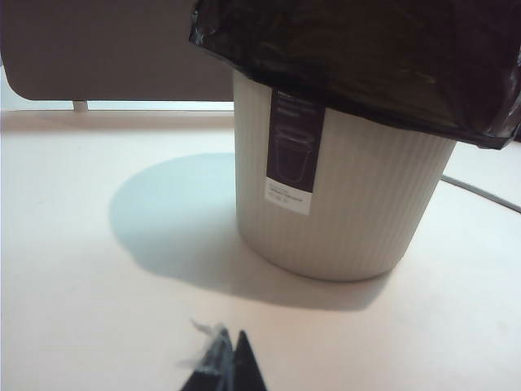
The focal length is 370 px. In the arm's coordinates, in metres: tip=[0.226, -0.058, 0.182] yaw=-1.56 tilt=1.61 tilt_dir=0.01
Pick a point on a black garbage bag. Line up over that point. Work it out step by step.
Black garbage bag: pixel (427, 65)
Where the gripper would land: below the picture
Error right in the picture ~ 0.098 m
Error up in the picture ~ 0.160 m
Picture right, in the arm's axes = (cos(yaw), sin(yaw)) = (cos(-1.56), sin(-1.56)) = (0.011, -1.000)
Picture up, in the arm's axes = (-sin(yaw), cos(yaw)) = (1.000, 0.011)
Move = error right * picture right + error up * picture up = 0.098 * (0.011, -1.000) + 0.160 * (1.000, 0.011) = (0.161, -0.096) m
Goal = tip + move = (0.226, -0.058) + (0.161, -0.096) = (0.387, -0.154) m
Length of the move = sqrt(0.161**2 + (-0.096)**2) = 0.187 m
Lined up to begin with (within 0.02 m)? 0.187 >= 0.02, so no
